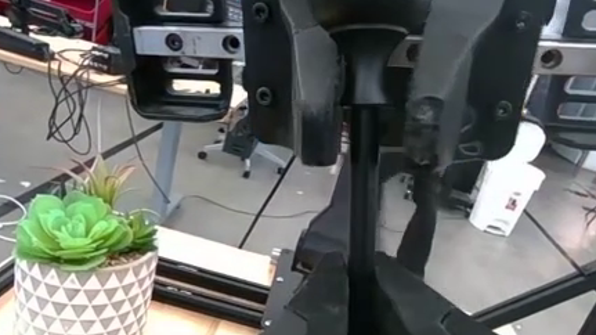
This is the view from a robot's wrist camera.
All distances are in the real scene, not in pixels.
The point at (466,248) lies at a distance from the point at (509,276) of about 0.4 m.
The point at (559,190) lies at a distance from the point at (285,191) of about 3.3 m.
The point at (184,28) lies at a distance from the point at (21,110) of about 4.0 m.
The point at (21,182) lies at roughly 2.5 m from the camera.
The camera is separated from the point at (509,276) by 3.0 m.
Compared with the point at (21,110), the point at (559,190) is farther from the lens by 1.3 m.
